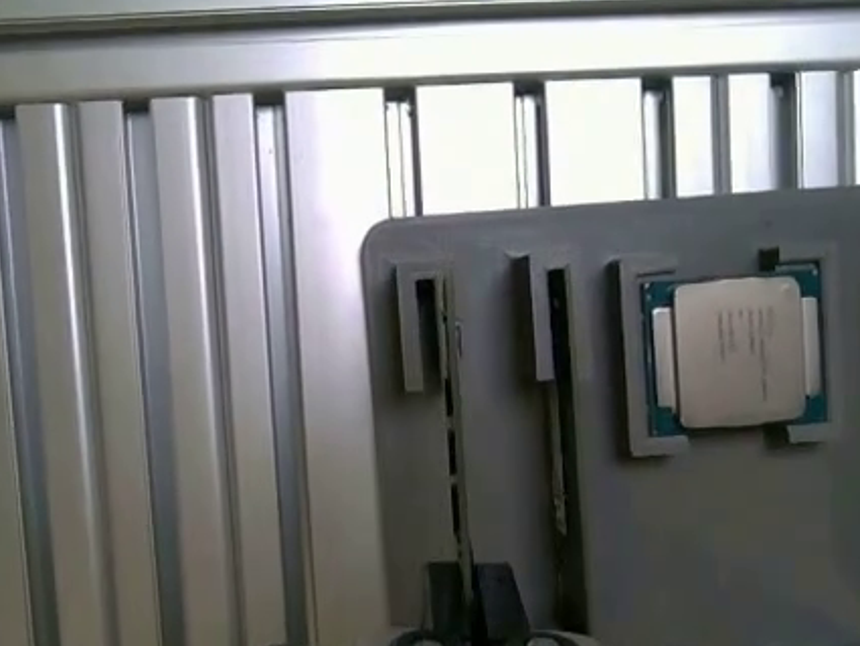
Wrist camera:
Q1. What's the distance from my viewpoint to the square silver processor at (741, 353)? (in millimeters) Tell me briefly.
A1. Around 226 mm.

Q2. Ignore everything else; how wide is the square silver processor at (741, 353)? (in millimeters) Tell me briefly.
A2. Around 41 mm, I'd say.

